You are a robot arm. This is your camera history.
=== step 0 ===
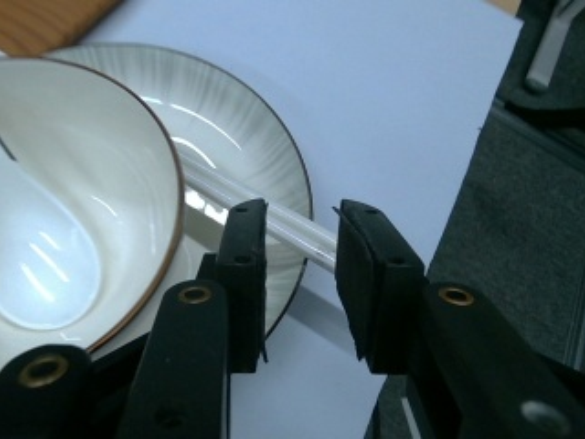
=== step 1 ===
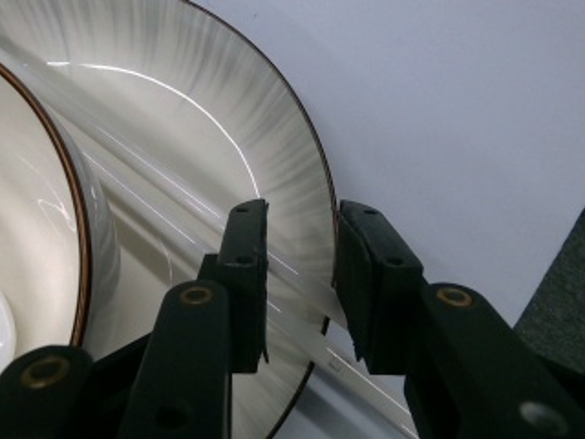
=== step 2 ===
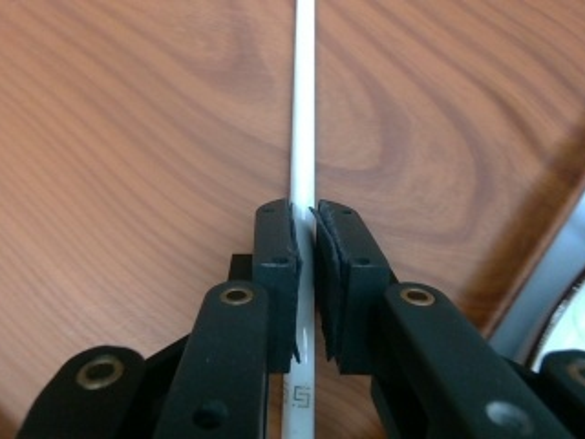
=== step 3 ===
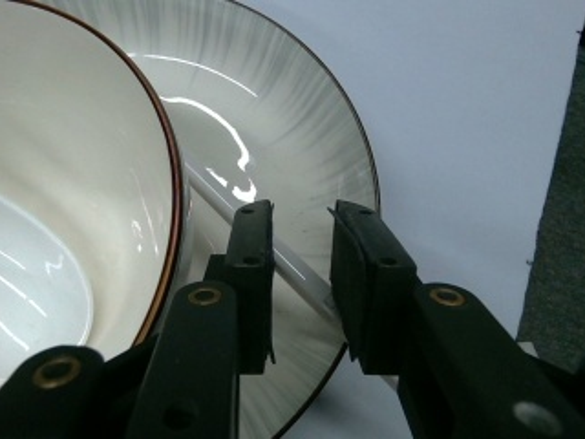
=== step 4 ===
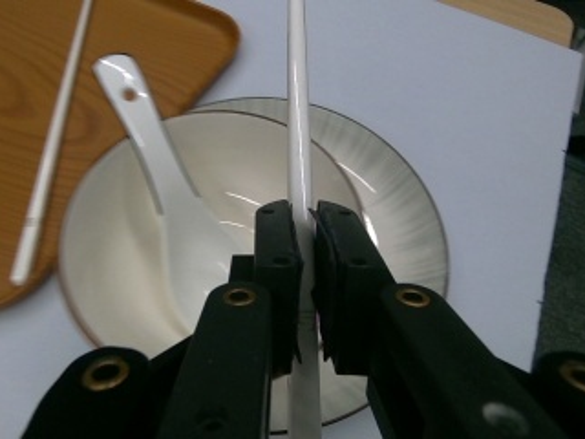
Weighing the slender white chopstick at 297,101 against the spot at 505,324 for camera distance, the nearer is the slender white chopstick at 297,101.
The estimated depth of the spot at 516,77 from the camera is 31.8 cm.
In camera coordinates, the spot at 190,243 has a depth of 17.4 cm.
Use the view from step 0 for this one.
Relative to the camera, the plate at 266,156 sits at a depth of 20.1 cm.
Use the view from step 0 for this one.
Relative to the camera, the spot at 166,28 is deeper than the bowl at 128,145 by 9.0 cm.
